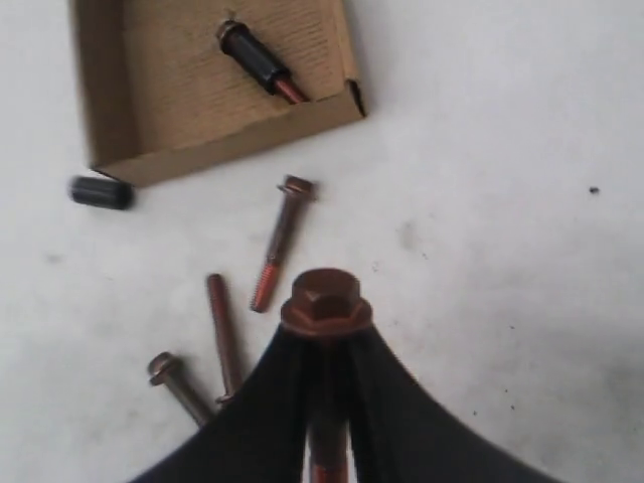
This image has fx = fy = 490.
How far away from the viewer does the surface at <583, 327> sit? (in centimetres) Don't use digits.
=> twenty-one centimetres
Estimate the camera's range to the surface at <424, 154>. (in centimetres) Don't use digits.
=> twenty-four centimetres
Hey, which is nearer the camera, the loose sleeve at <102, 190> or the bolt at <326, 308>?
=> the bolt
Please report the distance between the lens and the surface at <256, 36>. (in centimetres) Don't use digits.
=> twenty-seven centimetres
Say which is nearer to the lens: the surface at <110, 191> or the surface at <499, 348>.
=> the surface at <499, 348>
